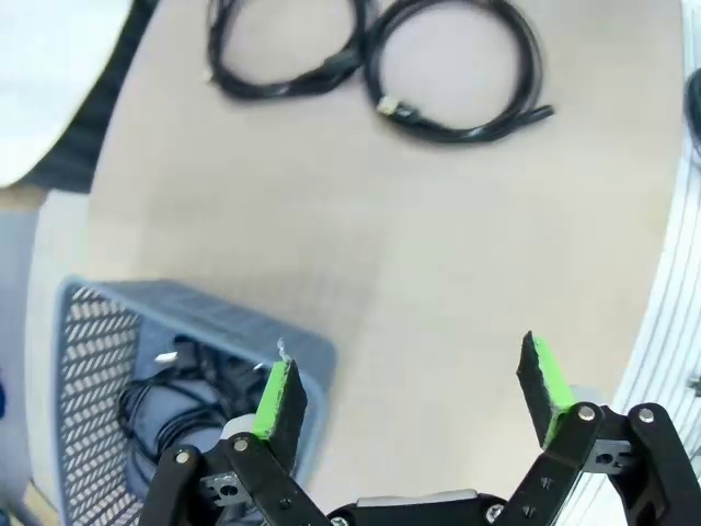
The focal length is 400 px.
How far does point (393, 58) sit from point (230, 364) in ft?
1.010

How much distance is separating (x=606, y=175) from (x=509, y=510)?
0.353 meters

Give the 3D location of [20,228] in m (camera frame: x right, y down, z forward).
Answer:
(-1.602, -0.196, 1.433)

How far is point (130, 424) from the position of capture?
0.358m

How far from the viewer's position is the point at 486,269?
33.2cm

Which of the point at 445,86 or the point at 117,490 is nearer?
the point at 445,86

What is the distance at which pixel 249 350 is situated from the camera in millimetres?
235

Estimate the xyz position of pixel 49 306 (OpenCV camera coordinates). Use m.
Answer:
(-1.362, 0.167, 1.422)

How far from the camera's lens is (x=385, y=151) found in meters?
0.335

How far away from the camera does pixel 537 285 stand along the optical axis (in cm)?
32.9

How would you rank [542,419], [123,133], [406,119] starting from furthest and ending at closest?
[123,133] → [406,119] → [542,419]

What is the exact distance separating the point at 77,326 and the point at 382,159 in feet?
0.976

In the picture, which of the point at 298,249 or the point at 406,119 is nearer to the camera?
the point at 406,119

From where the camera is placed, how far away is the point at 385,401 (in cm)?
34.8

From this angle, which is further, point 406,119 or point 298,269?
point 298,269

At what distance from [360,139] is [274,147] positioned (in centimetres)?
7.9

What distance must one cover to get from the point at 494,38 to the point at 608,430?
0.355m

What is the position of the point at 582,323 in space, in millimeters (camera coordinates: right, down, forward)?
(214, 51, 326)

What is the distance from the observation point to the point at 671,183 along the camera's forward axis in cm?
30.6

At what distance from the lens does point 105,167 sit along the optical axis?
0.367m

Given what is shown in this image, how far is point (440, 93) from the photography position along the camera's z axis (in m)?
0.327

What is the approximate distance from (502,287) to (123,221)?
37.8cm

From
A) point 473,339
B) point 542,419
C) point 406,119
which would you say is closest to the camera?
point 542,419
